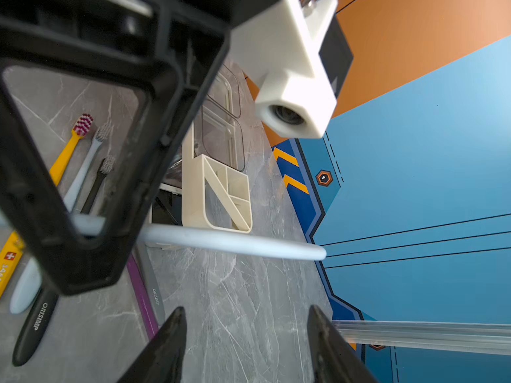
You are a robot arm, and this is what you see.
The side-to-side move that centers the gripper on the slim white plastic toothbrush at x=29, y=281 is 18.1 cm left.
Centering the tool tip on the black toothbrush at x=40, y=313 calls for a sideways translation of 17.2 cm left.
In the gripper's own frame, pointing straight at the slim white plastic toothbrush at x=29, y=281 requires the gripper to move down.
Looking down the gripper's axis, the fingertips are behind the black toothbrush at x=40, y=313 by 5.7 cm.
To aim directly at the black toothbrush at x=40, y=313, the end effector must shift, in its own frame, down.
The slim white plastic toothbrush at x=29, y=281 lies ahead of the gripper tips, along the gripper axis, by 6.8 cm.
